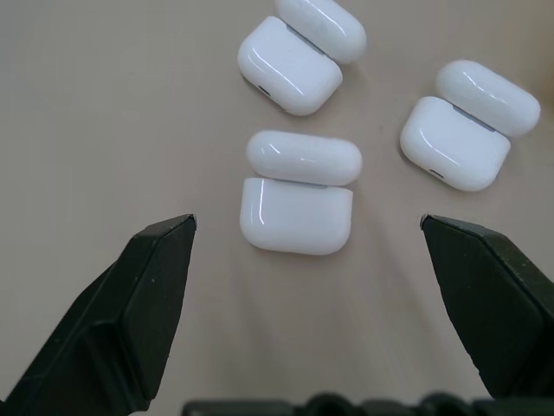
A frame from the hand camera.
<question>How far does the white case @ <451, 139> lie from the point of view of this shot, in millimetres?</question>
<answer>149 millimetres</answer>
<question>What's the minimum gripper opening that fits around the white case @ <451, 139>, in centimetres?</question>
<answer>4.3 centimetres</answer>
